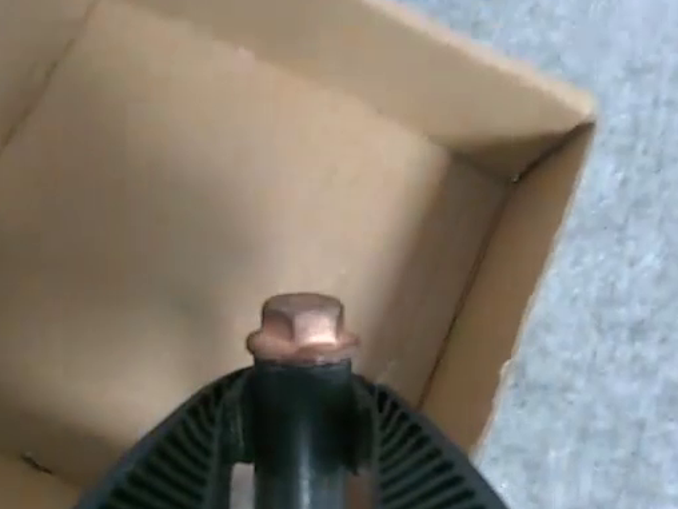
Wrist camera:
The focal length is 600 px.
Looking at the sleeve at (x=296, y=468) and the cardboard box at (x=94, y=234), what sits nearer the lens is the sleeve.
